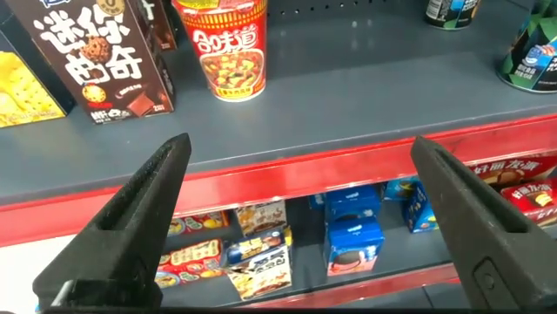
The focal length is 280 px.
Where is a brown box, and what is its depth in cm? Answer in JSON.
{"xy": [96, 57], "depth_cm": 25.6}
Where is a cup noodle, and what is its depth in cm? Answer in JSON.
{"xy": [228, 48], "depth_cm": 27.0}
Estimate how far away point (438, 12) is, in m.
0.398
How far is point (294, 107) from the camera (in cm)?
30.2
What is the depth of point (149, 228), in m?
0.085
